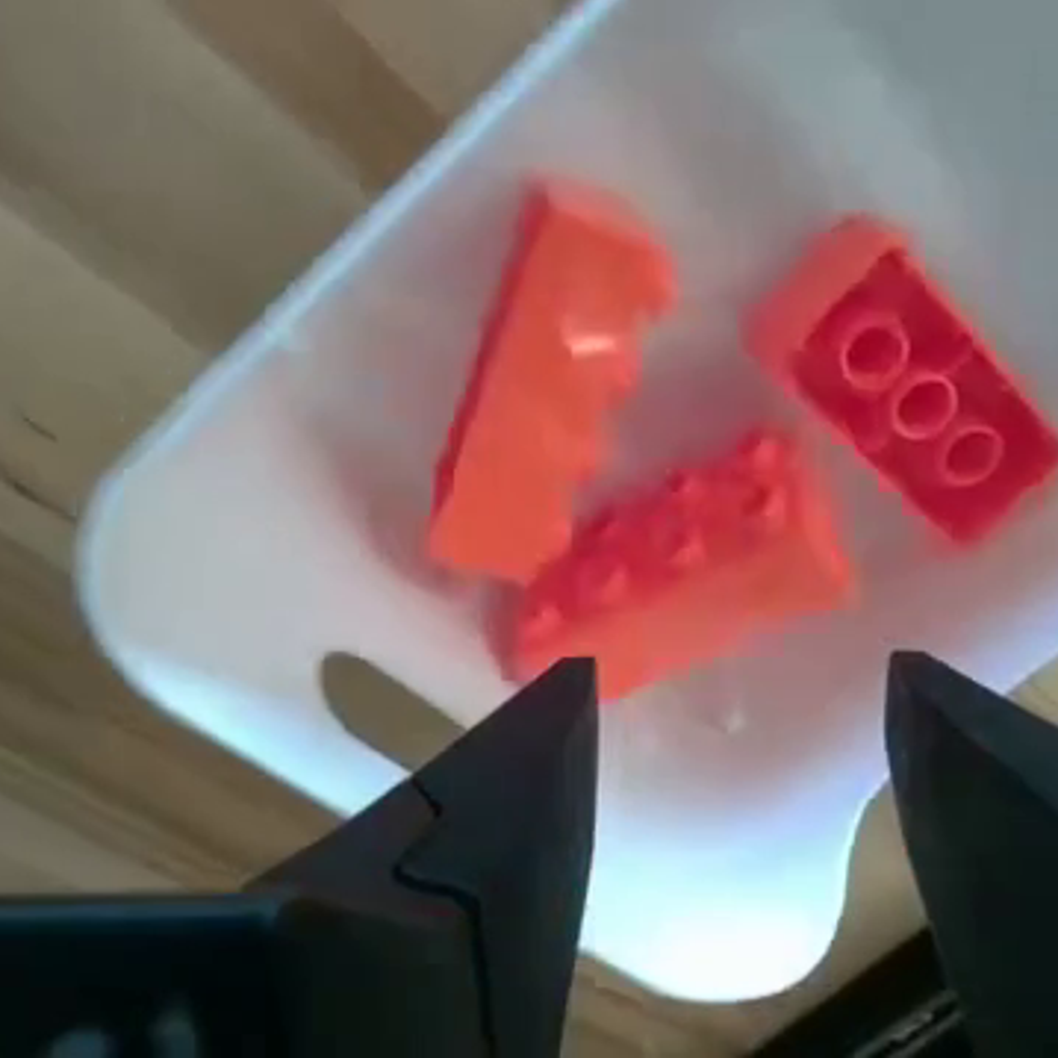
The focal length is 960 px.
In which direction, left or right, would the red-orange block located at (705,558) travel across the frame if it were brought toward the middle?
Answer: left
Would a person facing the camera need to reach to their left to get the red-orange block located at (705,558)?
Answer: yes
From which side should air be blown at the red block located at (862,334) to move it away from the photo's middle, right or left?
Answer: left
